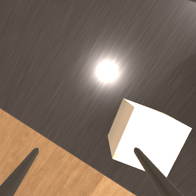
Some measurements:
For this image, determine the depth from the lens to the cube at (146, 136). The depth is 11.3 centimeters.
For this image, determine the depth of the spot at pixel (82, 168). The depth is 105.7 centimeters.
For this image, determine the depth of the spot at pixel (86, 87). The depth is 15.0 centimeters.
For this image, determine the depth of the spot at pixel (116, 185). The depth is 108.2 centimeters.
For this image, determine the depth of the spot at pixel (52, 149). The depth is 103.1 centimeters.
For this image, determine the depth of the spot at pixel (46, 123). The depth is 15.5 centimeters.
